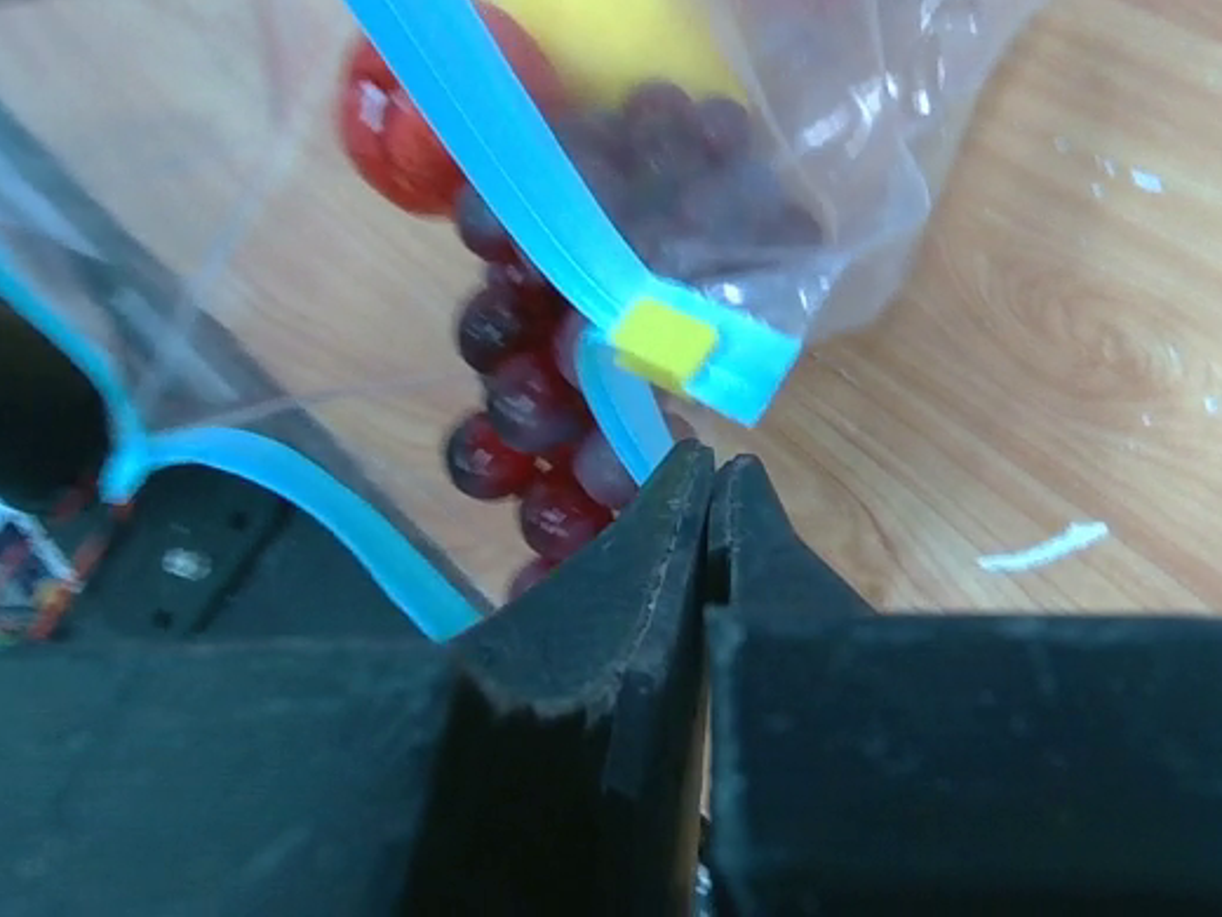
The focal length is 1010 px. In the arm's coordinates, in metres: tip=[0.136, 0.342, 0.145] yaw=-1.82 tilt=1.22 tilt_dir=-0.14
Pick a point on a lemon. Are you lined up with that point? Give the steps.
Lemon: at (609, 12)
Where the gripper would land if it went straight down: (886, 568)
Offset right in the picture ≈ -0.059 m
Offset up in the picture ≈ 0.146 m
Picture right, in the arm's axes = (cos(yaw), sin(yaw)) = (cos(-1.82), sin(-1.82)) = (-0.247, -0.969)
Picture up, in the arm's axes = (-sin(yaw), cos(yaw)) = (0.969, -0.247)
Move = offset right · picture right + offset up · picture up = -0.059 · (-0.247, -0.969) + 0.146 · (0.969, -0.247) = (0.156, 0.021) m
Goal = tip + move = (0.136, 0.342) + (0.156, 0.021) = (0.292, 0.363) m
Length of the move = √(0.156² + 0.021²) = 0.157 m
Lined up (within 0.02 m)? 0.157 ≥ 0.02, so no
